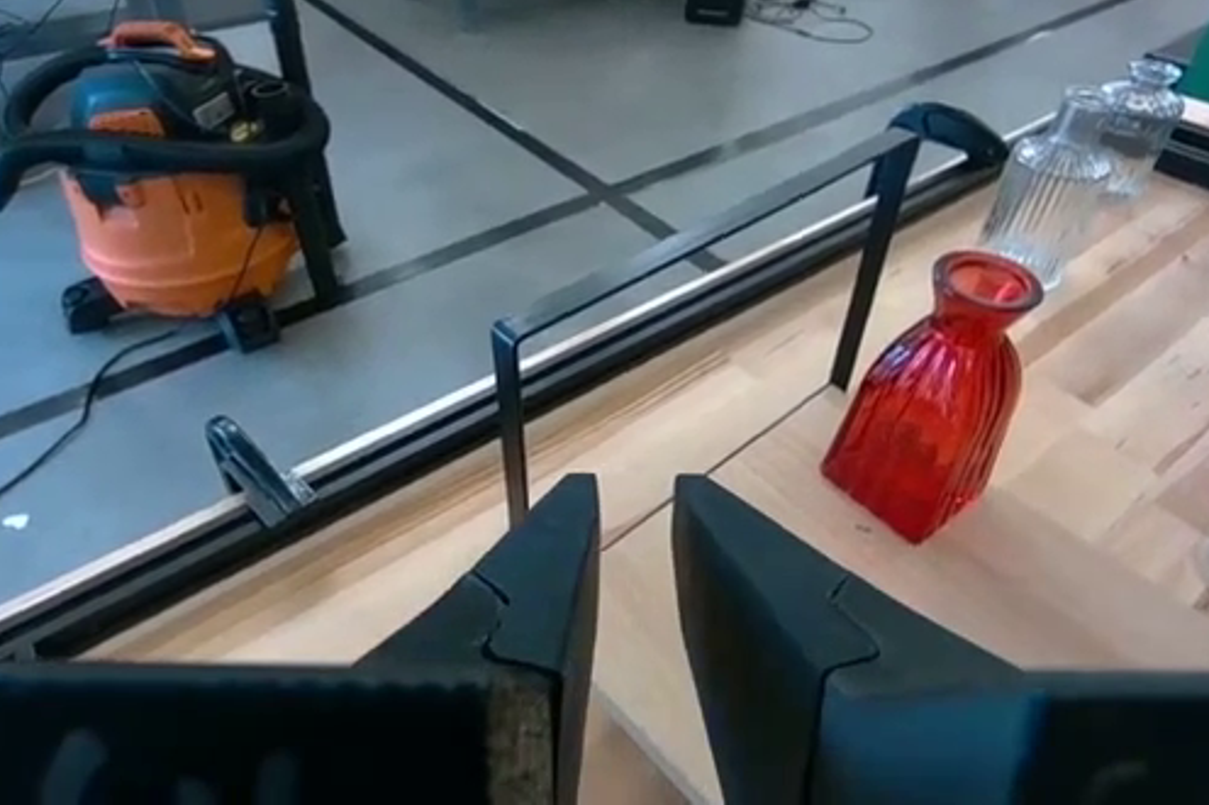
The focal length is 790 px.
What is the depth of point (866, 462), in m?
0.332
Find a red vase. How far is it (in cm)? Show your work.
Location: (917, 442)
Edge pixels: (881, 517), (1009, 262)
Size in pixels = sqrt((1009 - 881)^2 + (517 - 262)^2) = 285 px
Real size ≈ 11.5 cm
Distance from the camera = focal length * real size / size in pixels = 790 * 11.5 / 285 = 31.9 cm
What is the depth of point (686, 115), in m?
2.777
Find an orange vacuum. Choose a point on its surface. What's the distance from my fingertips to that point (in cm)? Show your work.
Where the fingertips would meet: pixel (645, 511), depth ≈ 11.0 cm
Orange vacuum: pixel (186, 150), depth ≈ 151.9 cm
Ahead = object depth - fingertip depth = 151.9 - 11.0 = 140.9 cm
Right of the fingertips ≈ -75.7 cm
Down from the fingertips ≈ -45.0 cm
Straight-line distance = sqrt(ahead^2 + right^2 + down^2) = sqrt(140.9^2 + (-75.7)^2 + (-45.0)^2) = 166.2 cm
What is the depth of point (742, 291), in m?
0.517
